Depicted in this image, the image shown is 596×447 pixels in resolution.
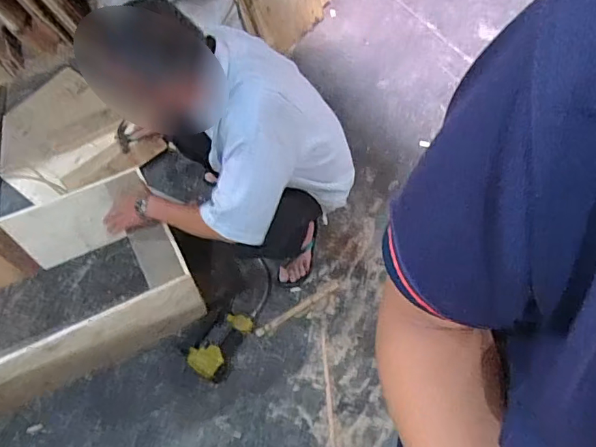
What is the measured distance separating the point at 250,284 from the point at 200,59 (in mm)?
649

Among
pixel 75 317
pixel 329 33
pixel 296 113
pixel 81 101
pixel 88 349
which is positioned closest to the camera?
pixel 296 113

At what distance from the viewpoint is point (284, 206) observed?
1.183 meters

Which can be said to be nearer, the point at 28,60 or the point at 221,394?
the point at 221,394

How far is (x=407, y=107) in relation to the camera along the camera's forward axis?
66.88 inches

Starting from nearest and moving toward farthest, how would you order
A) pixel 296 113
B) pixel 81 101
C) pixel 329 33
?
pixel 296 113 < pixel 81 101 < pixel 329 33

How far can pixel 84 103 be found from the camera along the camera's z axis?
170.9cm

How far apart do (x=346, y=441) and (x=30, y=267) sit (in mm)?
981

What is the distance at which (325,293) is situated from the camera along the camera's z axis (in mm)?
1399

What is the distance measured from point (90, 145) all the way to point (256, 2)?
0.747 meters

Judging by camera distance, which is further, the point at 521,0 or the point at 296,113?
the point at 521,0

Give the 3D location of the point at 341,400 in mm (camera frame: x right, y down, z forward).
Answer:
(112, 459, 1267)

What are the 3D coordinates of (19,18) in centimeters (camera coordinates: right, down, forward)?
(-94.7, -69.7, 166.2)

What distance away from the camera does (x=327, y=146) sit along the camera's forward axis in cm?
118.2

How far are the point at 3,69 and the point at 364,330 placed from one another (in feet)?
5.087

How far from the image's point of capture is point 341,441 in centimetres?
121.8

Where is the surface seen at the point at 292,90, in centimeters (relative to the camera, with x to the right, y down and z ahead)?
(-1.1, -29.6, 109.2)

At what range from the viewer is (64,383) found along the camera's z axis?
1.260m

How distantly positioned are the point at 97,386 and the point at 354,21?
155.2cm

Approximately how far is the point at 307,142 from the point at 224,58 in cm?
25.6

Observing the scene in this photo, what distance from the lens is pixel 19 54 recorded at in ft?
5.869

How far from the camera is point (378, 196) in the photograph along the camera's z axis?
155.2 cm

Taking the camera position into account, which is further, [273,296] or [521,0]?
[521,0]
